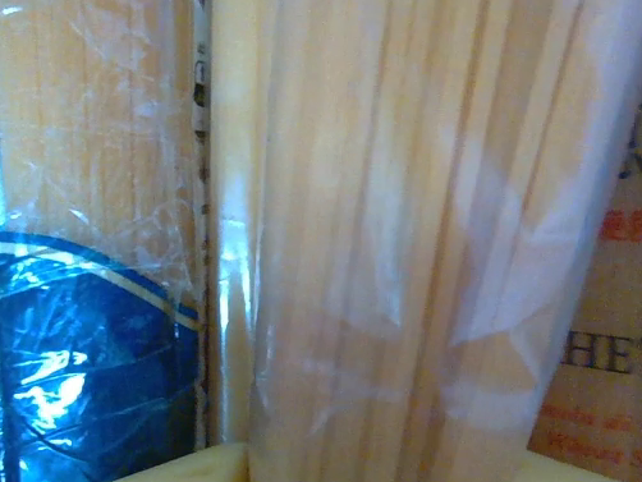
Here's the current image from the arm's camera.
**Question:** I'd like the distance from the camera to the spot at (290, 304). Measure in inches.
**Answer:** 2.5 in

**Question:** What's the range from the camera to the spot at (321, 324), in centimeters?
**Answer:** 6.1 cm

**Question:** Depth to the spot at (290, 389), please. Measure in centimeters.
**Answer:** 6.3 cm

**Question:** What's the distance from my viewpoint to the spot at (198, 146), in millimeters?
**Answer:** 82 mm

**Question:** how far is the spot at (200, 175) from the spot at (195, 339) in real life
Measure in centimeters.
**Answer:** 2.8 cm

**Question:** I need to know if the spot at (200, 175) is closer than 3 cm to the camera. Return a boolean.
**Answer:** false

